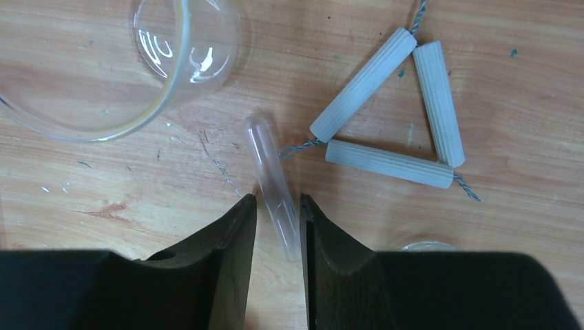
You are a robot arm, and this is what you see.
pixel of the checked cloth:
No checked cloth in this image
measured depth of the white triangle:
13.1 centimeters
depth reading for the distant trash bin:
Can't see any distant trash bin
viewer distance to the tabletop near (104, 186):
15.6 centimeters
